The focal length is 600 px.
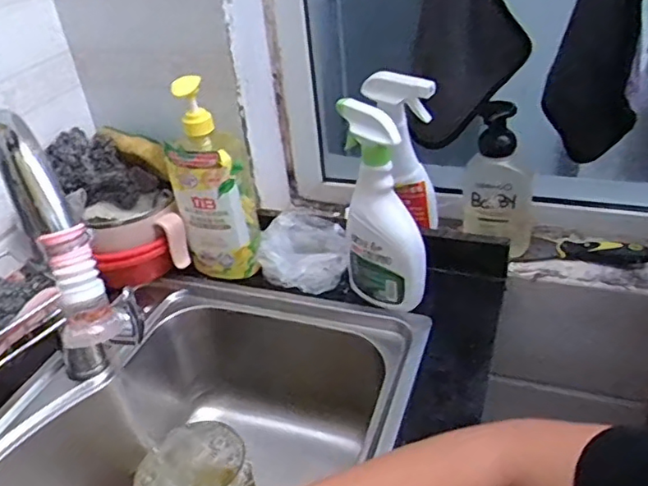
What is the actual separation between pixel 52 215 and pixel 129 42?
469mm

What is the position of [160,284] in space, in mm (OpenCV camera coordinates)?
(-221, 56, 806)

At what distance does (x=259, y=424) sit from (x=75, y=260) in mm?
441

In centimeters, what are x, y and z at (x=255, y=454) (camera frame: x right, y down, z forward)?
(-8.9, 27.5, 77.6)

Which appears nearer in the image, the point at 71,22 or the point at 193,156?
the point at 193,156

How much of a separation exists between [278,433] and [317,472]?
70 millimetres

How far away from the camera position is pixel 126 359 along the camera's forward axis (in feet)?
2.56

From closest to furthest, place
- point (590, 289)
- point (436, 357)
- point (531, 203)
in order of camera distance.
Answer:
point (436, 357), point (590, 289), point (531, 203)

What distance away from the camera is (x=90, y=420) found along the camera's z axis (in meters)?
0.71

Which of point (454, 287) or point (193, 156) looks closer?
point (193, 156)

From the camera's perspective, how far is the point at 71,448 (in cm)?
69.9

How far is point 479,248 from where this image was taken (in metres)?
0.76

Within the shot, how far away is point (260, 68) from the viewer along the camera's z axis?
818 mm

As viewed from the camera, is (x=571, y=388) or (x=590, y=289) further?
(x=571, y=388)

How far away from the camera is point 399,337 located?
697mm

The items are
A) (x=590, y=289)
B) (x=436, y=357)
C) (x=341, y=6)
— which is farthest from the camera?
(x=341, y=6)

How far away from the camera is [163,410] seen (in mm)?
830

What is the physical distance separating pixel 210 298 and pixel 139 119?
0.945ft

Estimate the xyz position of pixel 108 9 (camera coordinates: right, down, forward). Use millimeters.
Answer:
(-282, -305, 778)

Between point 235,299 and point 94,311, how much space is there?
365 millimetres

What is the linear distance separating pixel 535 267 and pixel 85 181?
0.60m

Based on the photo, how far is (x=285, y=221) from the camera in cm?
81.3

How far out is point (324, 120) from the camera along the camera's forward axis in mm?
887
